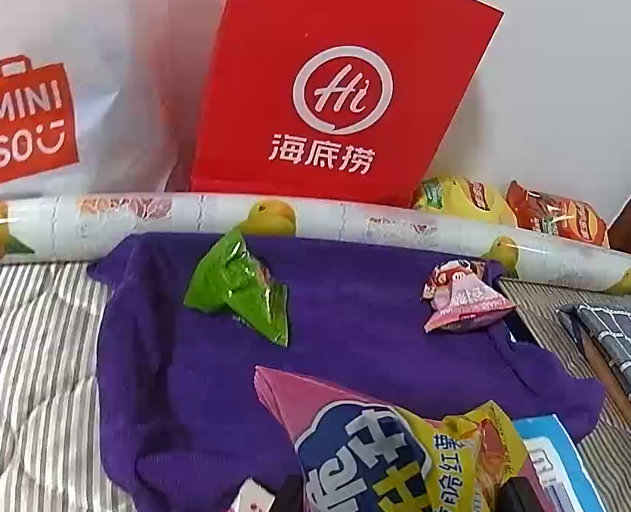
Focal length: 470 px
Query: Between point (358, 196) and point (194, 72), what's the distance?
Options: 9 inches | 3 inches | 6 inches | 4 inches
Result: 9 inches
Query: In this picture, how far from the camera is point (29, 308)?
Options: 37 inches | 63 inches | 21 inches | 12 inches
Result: 12 inches
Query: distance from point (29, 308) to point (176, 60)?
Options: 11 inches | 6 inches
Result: 11 inches
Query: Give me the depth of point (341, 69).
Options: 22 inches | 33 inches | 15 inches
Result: 15 inches
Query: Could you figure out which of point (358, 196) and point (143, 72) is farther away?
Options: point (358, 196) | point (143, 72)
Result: point (358, 196)
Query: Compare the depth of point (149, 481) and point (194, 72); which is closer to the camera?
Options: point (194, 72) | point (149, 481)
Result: point (149, 481)
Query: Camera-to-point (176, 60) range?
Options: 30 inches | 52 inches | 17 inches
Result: 17 inches
